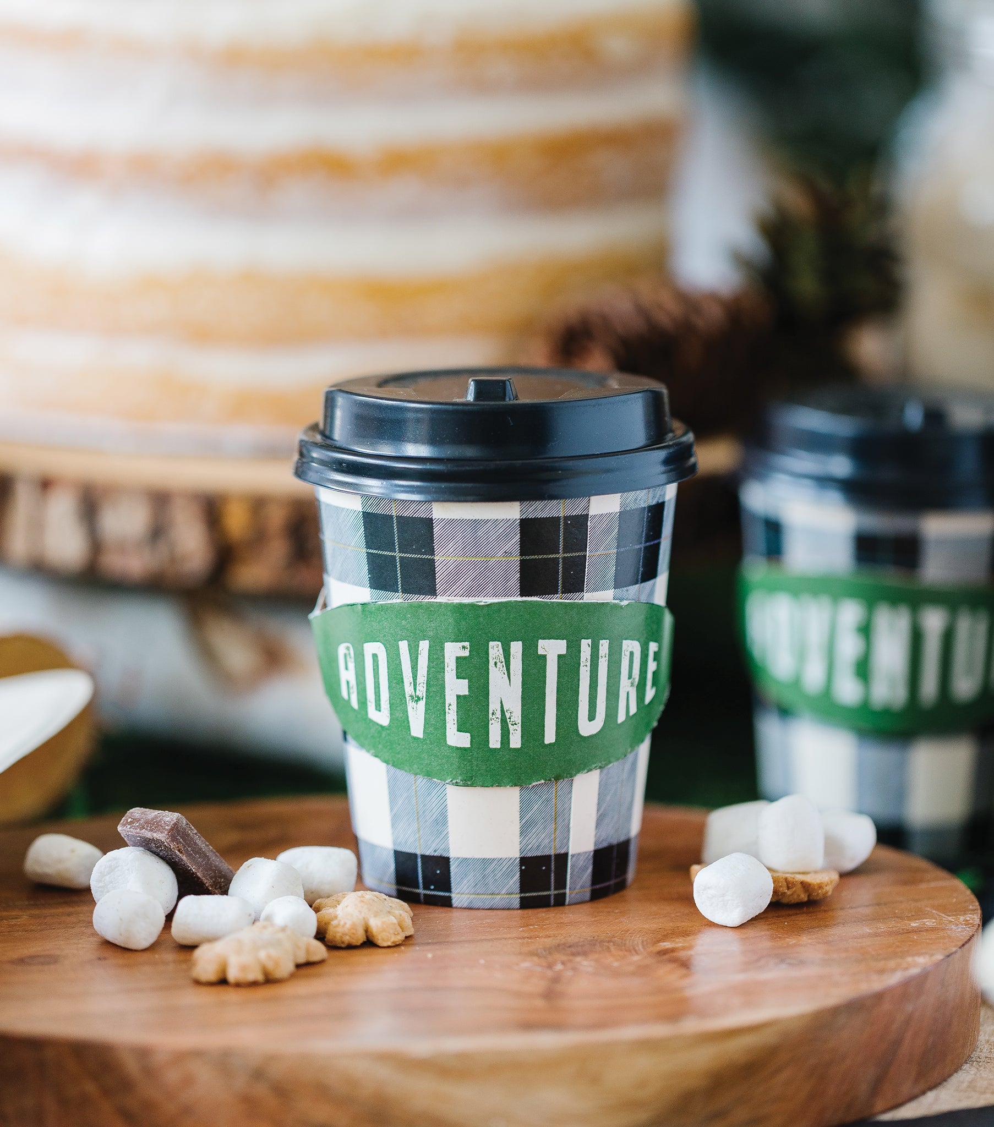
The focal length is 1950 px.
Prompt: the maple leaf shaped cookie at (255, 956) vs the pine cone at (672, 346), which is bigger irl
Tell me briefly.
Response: I'd go with the pine cone.

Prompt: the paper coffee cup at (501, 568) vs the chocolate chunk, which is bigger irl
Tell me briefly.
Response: I'd go with the paper coffee cup.

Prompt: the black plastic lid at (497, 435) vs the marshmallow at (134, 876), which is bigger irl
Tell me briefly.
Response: I'd go with the black plastic lid.

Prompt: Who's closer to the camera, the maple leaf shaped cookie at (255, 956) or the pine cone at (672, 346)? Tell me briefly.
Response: The maple leaf shaped cookie sits closer.

